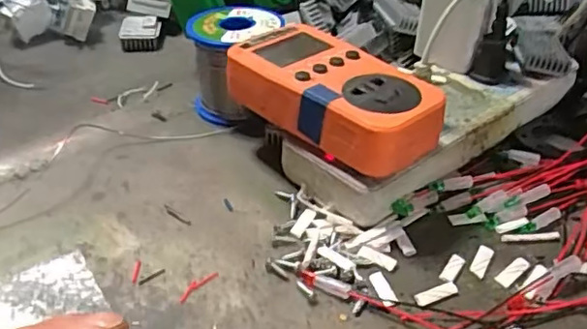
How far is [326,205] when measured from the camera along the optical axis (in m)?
0.336

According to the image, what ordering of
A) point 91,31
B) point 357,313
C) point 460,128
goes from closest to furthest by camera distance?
point 357,313
point 460,128
point 91,31

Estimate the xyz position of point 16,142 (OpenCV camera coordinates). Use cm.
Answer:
(-18.1, -1.4, 38.9)

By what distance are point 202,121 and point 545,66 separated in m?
0.238

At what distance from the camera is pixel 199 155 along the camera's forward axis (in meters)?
0.388

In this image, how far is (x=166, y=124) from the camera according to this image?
417mm

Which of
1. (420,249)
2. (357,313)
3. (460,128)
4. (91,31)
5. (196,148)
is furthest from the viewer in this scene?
(91,31)

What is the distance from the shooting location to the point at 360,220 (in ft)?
1.065

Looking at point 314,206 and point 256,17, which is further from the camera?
point 256,17

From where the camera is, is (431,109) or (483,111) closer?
(431,109)

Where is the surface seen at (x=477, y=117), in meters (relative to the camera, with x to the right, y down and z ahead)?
(0.113, -0.029, 0.365)

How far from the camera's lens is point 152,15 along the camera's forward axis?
0.528 meters

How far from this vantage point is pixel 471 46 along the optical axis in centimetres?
40.7

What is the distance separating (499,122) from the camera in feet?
1.233

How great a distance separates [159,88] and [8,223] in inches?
6.47

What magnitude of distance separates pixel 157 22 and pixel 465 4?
0.273m

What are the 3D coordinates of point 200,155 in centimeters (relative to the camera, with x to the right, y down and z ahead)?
(-6.0, -0.6, 38.8)

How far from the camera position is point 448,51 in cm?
41.5

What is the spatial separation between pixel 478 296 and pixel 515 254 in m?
0.039

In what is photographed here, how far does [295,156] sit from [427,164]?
0.247ft

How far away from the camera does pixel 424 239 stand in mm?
324

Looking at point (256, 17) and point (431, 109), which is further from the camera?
point (256, 17)

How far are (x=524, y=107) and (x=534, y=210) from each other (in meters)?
0.084
